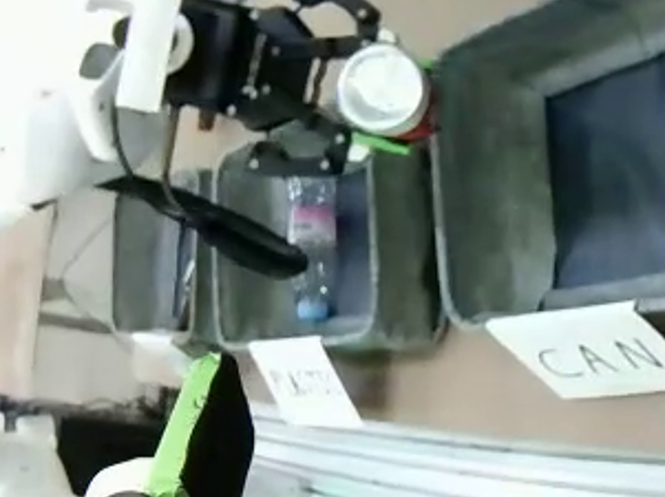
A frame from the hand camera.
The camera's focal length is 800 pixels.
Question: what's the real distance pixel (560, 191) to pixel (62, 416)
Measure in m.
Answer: It's about 1.776 m.

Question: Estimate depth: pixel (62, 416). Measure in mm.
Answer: It's 2060 mm away.

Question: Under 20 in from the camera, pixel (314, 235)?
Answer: no

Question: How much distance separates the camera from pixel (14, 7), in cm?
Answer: 51.8 cm from the camera.

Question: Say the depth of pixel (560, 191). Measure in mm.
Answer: About 617 mm from the camera.

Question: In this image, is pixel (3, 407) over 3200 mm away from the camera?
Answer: no

